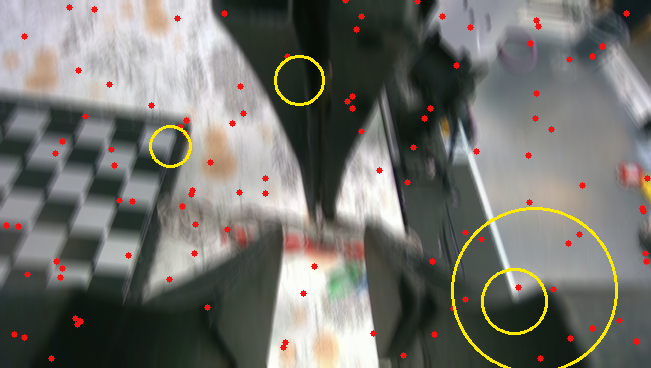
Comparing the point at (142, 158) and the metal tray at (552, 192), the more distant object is the metal tray at (552, 192).
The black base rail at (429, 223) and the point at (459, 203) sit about 57 millimeters from each other.
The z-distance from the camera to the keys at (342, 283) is 379 millimeters.
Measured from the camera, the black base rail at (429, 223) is 434 millimeters away.
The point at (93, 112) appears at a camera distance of 401 millimeters.
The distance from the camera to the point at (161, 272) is 350 millimeters.
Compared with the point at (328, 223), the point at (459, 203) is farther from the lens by 276 millimeters.
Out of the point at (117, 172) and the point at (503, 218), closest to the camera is the point at (117, 172).
